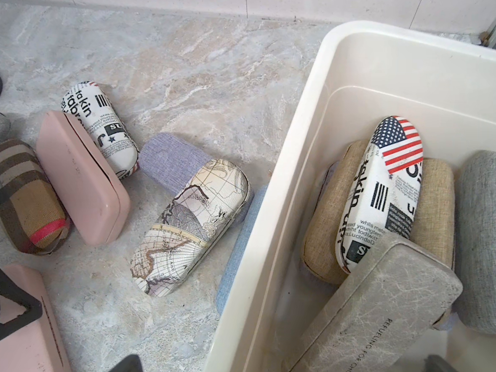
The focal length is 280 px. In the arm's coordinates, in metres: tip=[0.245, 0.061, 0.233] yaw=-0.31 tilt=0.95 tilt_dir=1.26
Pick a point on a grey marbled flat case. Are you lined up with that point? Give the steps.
Grey marbled flat case: at (372, 323)
Where the gripper would land, going straight down: (276, 366)
Offset right in the picture ~ 0.073 m
Offset up in the picture ~ 0.029 m
Picture right, in the arm's axes = (cos(yaw), sin(yaw)) = (cos(-0.31), sin(-0.31)) = (0.952, -0.305)
Picture up, in the arm's axes = (-sin(yaw), cos(yaw)) = (0.305, 0.952)
Move = offset right * picture right + offset up * picture up = 0.073 * (0.952, -0.305) + 0.029 * (0.305, 0.952) = (0.078, 0.005) m
Target = tip + move = (0.245, 0.061) + (0.078, 0.005) = (0.323, 0.066) m
Distance to move = sqrt(0.078**2 + 0.005**2) = 0.078 m
Lined up (within 0.02 m)? 0.078 >= 0.02, so no
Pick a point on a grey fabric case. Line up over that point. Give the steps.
Grey fabric case: at (491, 239)
Where the gripper would land, going straight down: (276, 366)
Offset right in the picture ~ 0.179 m
Offset up in the picture ~ 0.091 m
Picture right, in the arm's axes = (cos(yaw), sin(yaw)) = (cos(-0.31), sin(-0.31)) = (0.952, -0.305)
Picture up, in the arm's axes = (-sin(yaw), cos(yaw)) = (0.305, 0.952)
Move = offset right * picture right + offset up * picture up = 0.179 * (0.952, -0.305) + 0.091 * (0.305, 0.952) = (0.198, 0.032) m
Target = tip + move = (0.245, 0.061) + (0.198, 0.032) = (0.443, 0.093) m
Distance to move = sqrt(0.198**2 + 0.032**2) = 0.201 m
Lined up before the move (within 0.02 m)? 0.201 >= 0.02, so no
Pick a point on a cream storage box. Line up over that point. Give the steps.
Cream storage box: at (412, 37)
Where the gripper would land, going straight down: (276, 366)
Offset right in the picture ~ 0.111 m
Offset up in the picture ~ 0.233 m
Picture right, in the arm's axes = (cos(yaw), sin(yaw)) = (cos(-0.31), sin(-0.31)) = (0.952, -0.305)
Picture up, in the arm's axes = (-sin(yaw), cos(yaw)) = (0.305, 0.952)
Move = offset right * picture right + offset up * picture up = 0.111 * (0.952, -0.305) + 0.233 * (0.305, 0.952) = (0.177, 0.188) m
Target = tip + move = (0.245, 0.061) + (0.177, 0.188) = (0.422, 0.249) m
Distance to move = sqrt(0.177**2 + 0.188**2) = 0.258 m
Lined up before the move (within 0.02 m)? 0.258 >= 0.02, so no
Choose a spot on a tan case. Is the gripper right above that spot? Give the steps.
Tan case: at (328, 218)
Where the gripper would land, going straight down: (276, 366)
Offset right in the picture ~ 0.047 m
Offset up in the picture ~ 0.118 m
Picture right, in the arm's axes = (cos(yaw), sin(yaw)) = (cos(-0.31), sin(-0.31)) = (0.952, -0.305)
Picture up, in the arm's axes = (-sin(yaw), cos(yaw)) = (0.305, 0.952)
Move = offset right * picture right + offset up * picture up = 0.047 * (0.952, -0.305) + 0.118 * (0.305, 0.952) = (0.081, 0.098) m
Target = tip + move = (0.245, 0.061) + (0.081, 0.098) = (0.326, 0.159) m
Distance to move = sqrt(0.081**2 + 0.098**2) = 0.127 m
Lined up (within 0.02 m)? 0.127 >= 0.02, so no
